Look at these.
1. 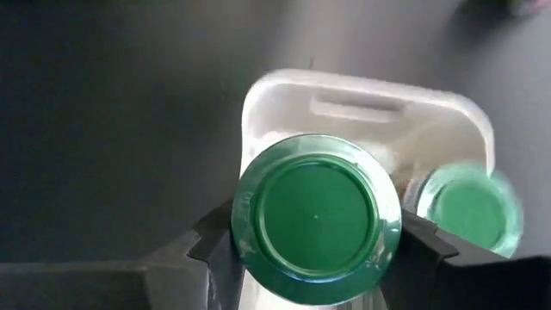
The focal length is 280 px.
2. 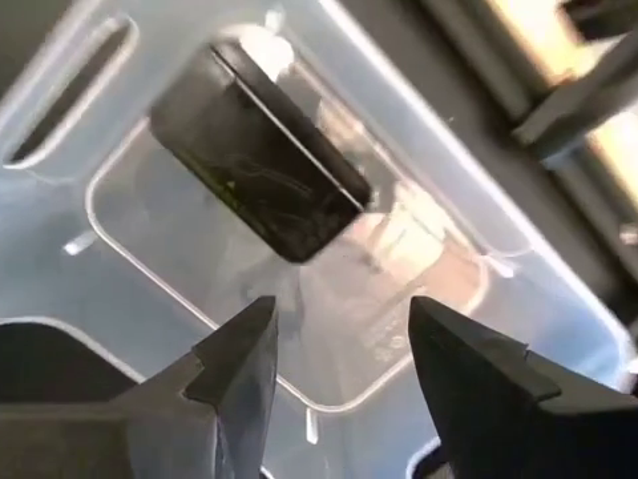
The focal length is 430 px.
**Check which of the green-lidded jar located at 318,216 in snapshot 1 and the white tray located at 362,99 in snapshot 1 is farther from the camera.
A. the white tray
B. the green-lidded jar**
A

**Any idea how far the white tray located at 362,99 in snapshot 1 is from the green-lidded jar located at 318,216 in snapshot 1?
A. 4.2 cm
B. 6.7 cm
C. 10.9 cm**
C

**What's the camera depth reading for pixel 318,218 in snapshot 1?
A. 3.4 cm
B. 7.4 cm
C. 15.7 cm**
B

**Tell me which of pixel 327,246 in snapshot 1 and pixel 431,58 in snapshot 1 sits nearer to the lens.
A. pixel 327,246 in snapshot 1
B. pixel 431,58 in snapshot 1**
A

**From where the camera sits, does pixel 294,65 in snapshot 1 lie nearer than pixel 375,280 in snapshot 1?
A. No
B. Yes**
A

